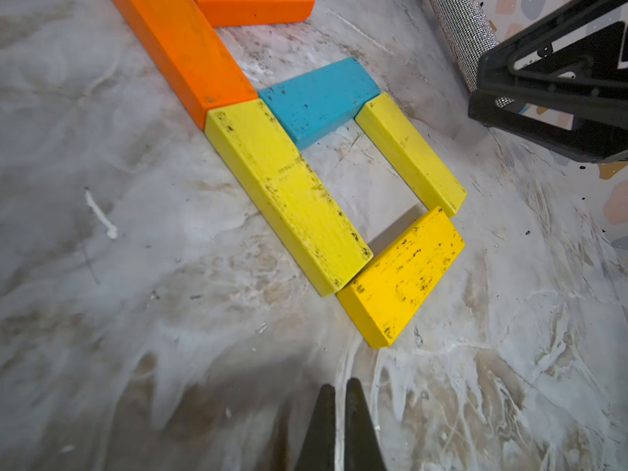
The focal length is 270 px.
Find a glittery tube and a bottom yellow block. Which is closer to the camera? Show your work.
Glittery tube: pixel (464, 36), depth ≈ 28.6 cm
Bottom yellow block: pixel (401, 275), depth ≈ 13.0 cm
Comparison: 13.0 < 28.6
Closer to the camera: bottom yellow block
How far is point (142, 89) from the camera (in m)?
0.114
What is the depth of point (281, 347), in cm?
10.5
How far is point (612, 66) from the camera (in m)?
0.148
